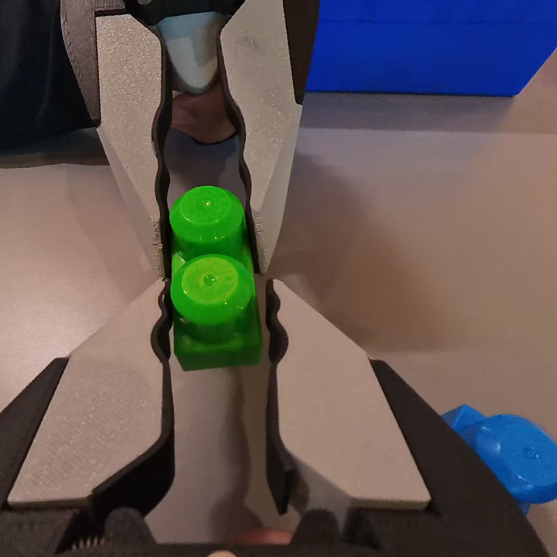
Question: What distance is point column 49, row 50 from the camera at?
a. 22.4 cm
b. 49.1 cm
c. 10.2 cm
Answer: a

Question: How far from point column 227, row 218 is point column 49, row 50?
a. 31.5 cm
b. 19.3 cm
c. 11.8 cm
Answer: b

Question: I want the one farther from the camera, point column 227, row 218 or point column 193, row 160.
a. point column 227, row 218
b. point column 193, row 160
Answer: b

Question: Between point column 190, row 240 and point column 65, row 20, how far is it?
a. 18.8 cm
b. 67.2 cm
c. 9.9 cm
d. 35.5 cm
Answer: c

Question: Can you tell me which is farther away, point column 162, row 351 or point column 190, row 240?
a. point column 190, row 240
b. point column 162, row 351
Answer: a

